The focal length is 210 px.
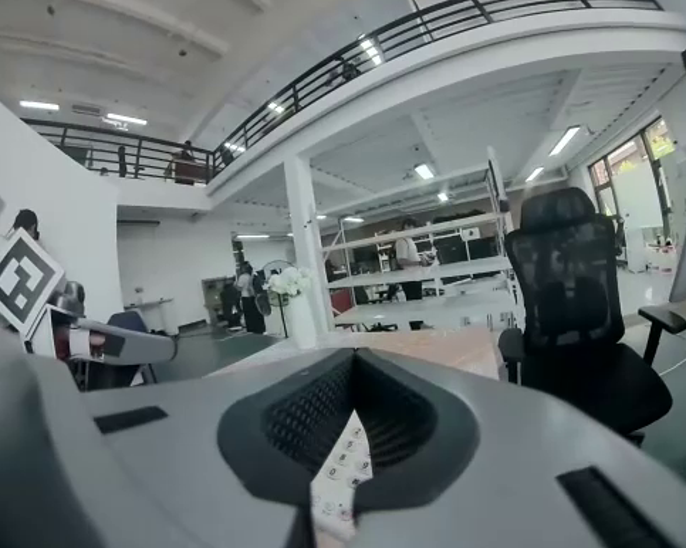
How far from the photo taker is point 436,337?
562 millimetres

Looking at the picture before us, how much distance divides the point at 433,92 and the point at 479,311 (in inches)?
79.21

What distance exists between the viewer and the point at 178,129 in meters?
4.96

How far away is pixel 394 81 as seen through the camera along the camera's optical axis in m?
1.52

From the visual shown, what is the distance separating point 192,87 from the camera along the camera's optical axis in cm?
357.1

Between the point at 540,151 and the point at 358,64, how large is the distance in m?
3.64

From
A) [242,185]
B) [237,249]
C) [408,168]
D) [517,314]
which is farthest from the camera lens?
[237,249]

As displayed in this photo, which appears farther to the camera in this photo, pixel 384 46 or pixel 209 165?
pixel 209 165

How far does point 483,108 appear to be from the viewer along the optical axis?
187.7 centimetres

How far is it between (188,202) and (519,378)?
503.9 centimetres

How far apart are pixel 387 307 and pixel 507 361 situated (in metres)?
2.10

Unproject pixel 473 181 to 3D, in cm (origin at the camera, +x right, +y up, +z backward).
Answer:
(135.8, 93.9, -184.9)

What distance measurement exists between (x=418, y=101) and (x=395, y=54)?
1.00 m

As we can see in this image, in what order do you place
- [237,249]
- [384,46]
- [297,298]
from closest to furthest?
[297,298] < [384,46] < [237,249]

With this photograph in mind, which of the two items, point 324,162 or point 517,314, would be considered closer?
point 517,314

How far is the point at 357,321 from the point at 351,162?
2.60 m

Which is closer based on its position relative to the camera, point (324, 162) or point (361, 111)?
point (361, 111)

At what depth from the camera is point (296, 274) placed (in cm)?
65.0

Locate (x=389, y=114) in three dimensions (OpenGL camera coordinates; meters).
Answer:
(0.450, 1.566, -1.720)

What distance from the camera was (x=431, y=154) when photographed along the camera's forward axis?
2832mm

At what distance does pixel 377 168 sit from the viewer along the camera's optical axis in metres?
3.61

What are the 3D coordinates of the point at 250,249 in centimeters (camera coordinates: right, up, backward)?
(-262.5, 66.0, -583.3)

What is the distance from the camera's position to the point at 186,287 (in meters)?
4.34
